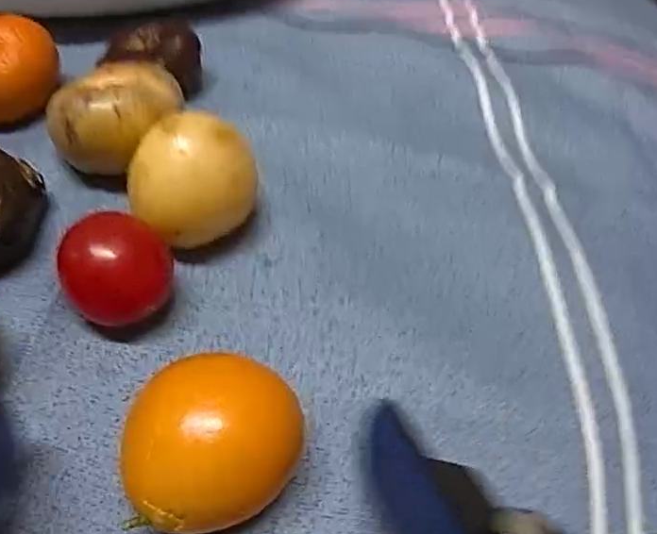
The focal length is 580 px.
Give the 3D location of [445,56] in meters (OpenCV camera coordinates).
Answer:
(0.058, -0.096, 0.256)

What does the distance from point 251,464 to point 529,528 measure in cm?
5.0

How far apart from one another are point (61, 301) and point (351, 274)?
81 millimetres

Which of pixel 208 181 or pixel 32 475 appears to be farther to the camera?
pixel 208 181

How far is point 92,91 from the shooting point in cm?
16.2

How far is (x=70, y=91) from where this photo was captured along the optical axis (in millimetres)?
163

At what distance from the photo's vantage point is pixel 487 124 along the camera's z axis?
0.746ft

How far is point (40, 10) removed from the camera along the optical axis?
0.219 metres

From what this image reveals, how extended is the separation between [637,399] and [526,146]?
0.363ft

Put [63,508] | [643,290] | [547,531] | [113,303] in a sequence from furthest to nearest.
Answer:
[643,290], [113,303], [63,508], [547,531]

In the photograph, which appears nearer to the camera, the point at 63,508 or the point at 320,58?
the point at 63,508

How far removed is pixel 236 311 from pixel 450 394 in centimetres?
6.0

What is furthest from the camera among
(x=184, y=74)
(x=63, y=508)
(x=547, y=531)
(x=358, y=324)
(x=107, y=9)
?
(x=107, y=9)

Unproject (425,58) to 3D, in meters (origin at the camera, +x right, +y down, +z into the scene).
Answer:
(0.047, -0.094, 0.252)

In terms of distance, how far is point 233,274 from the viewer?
159mm

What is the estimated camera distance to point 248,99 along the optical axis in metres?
0.215

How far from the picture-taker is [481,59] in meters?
0.259

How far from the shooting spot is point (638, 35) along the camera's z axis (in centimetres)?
32.7

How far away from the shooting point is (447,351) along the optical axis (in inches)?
6.01

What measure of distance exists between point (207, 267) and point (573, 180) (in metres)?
0.145

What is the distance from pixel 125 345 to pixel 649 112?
0.269 metres

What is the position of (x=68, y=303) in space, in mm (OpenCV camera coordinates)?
(-68, 10, 142)
